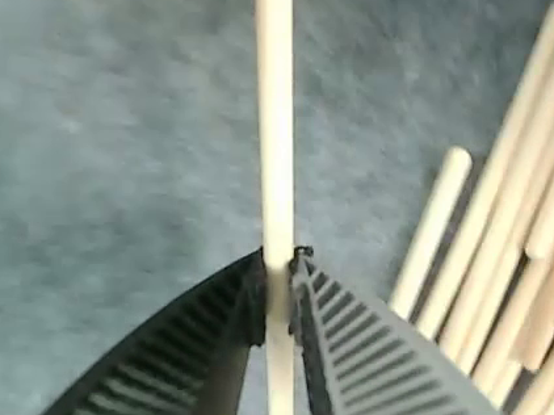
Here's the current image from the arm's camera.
From the camera's point of view, how much farther is the spot at 152,92 than the single wooden chopstick seen at 273,61?
A: 5 centimeters B: 2 centimeters C: 10 centimeters D: 21 centimeters
A: 5 centimeters
Tell me the distance between the single wooden chopstick seen at 273,61 and the spot at 108,258.
A: 6 centimeters B: 9 centimeters C: 14 centimeters
B: 9 centimeters
Could you check which is nearer to the camera, the spot at 468,405 or the spot at 108,258?
A: the spot at 468,405 B: the spot at 108,258
A: the spot at 468,405
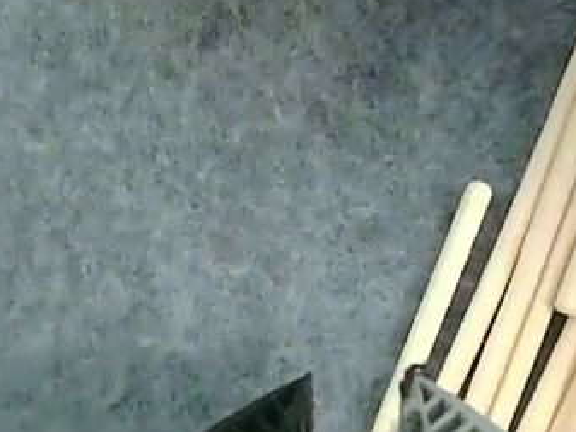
Tell me the distance between the spot at 240,390 and the spot at 416,352.
A: 2 centimeters B: 4 centimeters C: 8 centimeters
B: 4 centimeters
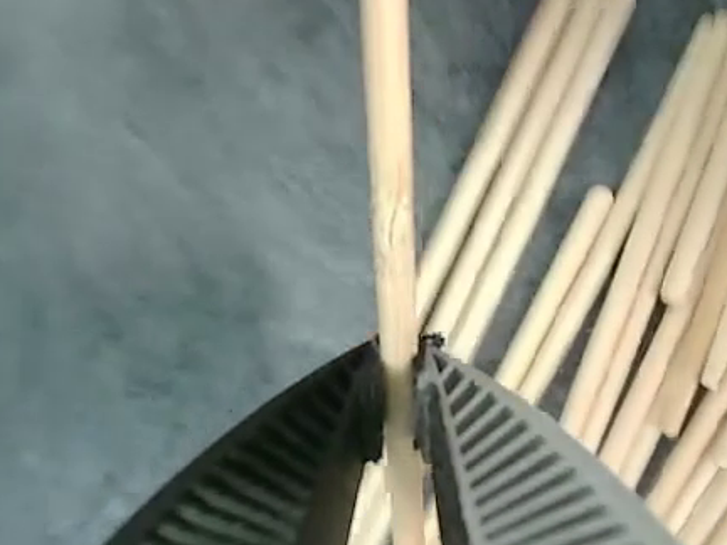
Tell me the distance between the spot at 652,466 and the spot at 419,194.
A: 9 centimeters B: 4 centimeters C: 18 centimeters D: 2 centimeters
A: 9 centimeters
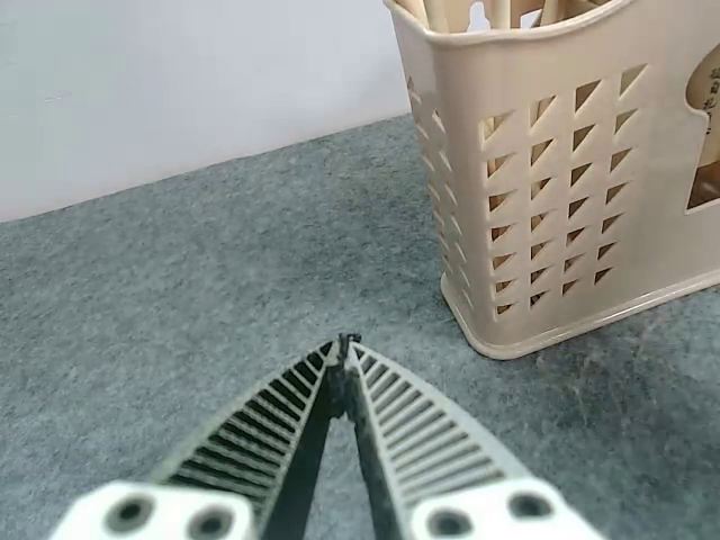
Tell me the distance between the spot at 448,280 and the wall seen at 170,91.
A: 30 centimeters B: 20 centimeters
A: 30 centimeters
